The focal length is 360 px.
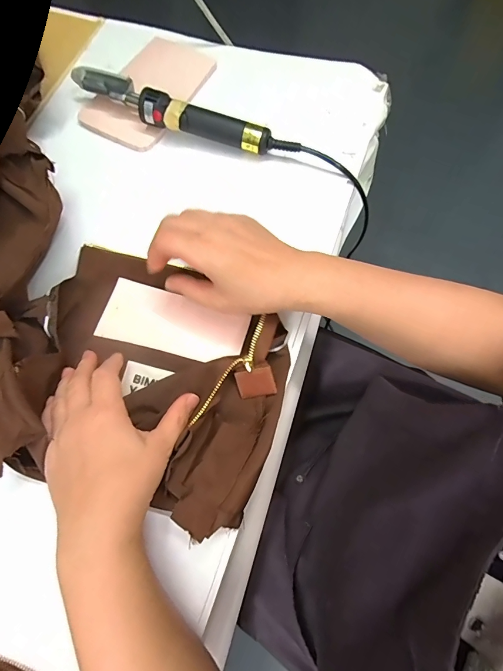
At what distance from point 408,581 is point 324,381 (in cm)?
33.4

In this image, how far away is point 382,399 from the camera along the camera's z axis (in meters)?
0.325

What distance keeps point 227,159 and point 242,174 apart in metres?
0.026

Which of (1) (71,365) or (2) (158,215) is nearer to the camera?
(1) (71,365)

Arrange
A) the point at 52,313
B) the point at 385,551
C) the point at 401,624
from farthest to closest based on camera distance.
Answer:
1. the point at 52,313
2. the point at 385,551
3. the point at 401,624

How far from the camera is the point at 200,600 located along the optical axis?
0.953ft

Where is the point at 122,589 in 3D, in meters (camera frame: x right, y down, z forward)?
(-0.080, 0.158, 0.221)

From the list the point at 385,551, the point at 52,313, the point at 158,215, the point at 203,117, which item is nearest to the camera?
the point at 385,551

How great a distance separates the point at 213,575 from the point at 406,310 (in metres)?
0.278

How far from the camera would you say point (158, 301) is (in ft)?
1.194

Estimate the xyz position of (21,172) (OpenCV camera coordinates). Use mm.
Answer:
(-235, -167, 364)

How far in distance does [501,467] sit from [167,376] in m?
0.266

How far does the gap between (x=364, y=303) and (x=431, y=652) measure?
220mm

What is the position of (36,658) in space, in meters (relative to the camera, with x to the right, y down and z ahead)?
(-0.165, 0.249, 0.274)

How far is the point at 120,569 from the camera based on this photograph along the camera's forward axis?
225mm

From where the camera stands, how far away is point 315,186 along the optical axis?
444 millimetres

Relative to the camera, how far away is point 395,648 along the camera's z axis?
19.3 centimetres

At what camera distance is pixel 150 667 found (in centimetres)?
21.4

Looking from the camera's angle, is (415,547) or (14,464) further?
(14,464)

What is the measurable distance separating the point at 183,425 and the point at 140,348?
0.307ft

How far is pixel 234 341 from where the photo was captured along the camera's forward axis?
35.1cm

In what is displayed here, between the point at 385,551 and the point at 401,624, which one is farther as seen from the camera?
the point at 385,551

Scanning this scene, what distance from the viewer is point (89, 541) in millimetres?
225
